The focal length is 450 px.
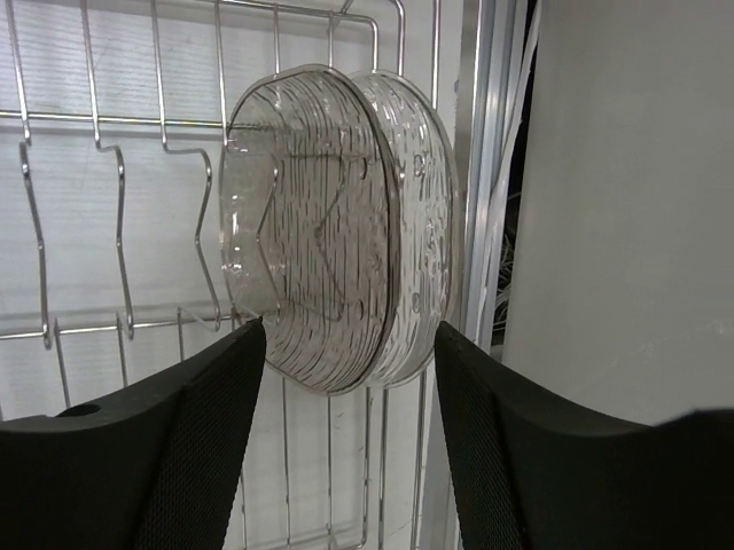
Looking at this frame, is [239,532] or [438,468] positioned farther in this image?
[438,468]

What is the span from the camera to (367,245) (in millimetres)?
187

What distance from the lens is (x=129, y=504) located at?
0.216 feet

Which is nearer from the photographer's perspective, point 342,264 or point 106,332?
point 342,264

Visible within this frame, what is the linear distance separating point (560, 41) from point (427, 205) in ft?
0.948

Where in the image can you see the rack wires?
[115, 119]

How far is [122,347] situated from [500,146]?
1.065 feet

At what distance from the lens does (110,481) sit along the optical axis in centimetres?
6.0

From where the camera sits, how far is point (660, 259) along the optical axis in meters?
0.283

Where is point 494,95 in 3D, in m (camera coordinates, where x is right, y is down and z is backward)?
(0.102, -0.149, -0.358)

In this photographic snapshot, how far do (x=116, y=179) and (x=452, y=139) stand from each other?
0.734 feet

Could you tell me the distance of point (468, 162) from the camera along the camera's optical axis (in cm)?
35.9

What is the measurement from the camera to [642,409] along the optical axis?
29.5cm

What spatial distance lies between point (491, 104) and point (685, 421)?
36.4cm

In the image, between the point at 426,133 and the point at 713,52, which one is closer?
the point at 426,133

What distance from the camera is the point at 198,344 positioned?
0.288 meters

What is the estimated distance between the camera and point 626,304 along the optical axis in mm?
306

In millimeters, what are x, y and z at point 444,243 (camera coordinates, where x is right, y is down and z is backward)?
(28, -14, -166)
